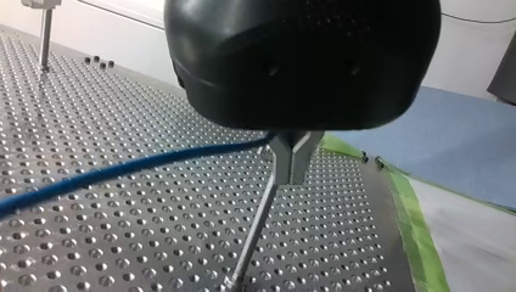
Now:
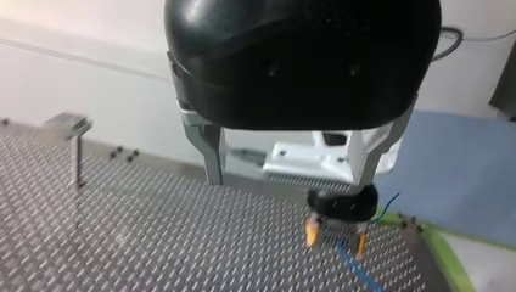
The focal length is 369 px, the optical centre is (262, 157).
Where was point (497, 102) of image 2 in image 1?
[493, 90]
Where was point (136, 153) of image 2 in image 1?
[112, 64]
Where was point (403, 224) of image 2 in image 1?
[364, 159]
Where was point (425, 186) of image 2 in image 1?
[400, 141]
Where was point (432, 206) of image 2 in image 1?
[403, 156]
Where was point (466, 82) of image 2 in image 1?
[464, 66]
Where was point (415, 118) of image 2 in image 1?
hidden
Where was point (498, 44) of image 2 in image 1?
[499, 30]
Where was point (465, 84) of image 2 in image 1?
[463, 68]
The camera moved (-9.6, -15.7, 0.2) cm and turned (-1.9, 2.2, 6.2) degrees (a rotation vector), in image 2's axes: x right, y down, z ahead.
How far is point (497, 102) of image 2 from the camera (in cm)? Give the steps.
Same point in image 1: (493, 90)
Lens distortion: small
Corrected for the turn = (493, 90) rotated by (1.9, -2.2, -6.2) degrees = (466, 55)
Parallax in y = 55 - 102 = -47 px
Pixels from centre = 55 - 157 = -102 px
Depth = (focal length * move down - pixels from centre * move ahead) / parallax = (369 * (-15.7) - (-102) * 0.2) / (-47) = (-5793.3 - (-20.4)) / (-47) = -5772.9 / (-47) = 122.8 cm
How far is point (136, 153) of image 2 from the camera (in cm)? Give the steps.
Same point in image 1: (112, 64)
Lens distortion: small
Corrected for the turn = (112, 64) rotated by (1.9, -2.2, -6.2) degrees = (84, 67)
Parallax in y = 67 - 153 = -86 px
Pixels from centre = 67 - 157 = -90 px
Depth = (focal length * move down - pixels from centre * move ahead) / parallax = (369 * (-15.7) - (-90) * 0.2) / (-86) = (-5793.3 - (-18)) / (-86) = -5775.3 / (-86) = 67.2 cm
